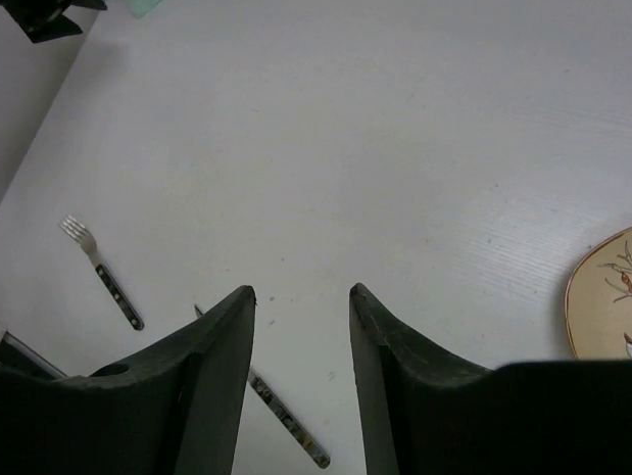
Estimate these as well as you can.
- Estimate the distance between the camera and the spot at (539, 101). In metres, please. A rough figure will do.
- It's about 0.42 m away.
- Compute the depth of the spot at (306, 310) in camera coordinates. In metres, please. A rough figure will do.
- The depth is 0.44 m.
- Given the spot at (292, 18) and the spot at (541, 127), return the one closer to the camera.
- The spot at (541, 127) is in front.
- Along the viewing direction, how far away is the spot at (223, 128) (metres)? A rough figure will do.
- The depth is 0.54 m.
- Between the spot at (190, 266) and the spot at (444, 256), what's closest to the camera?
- The spot at (444, 256) is closer to the camera.
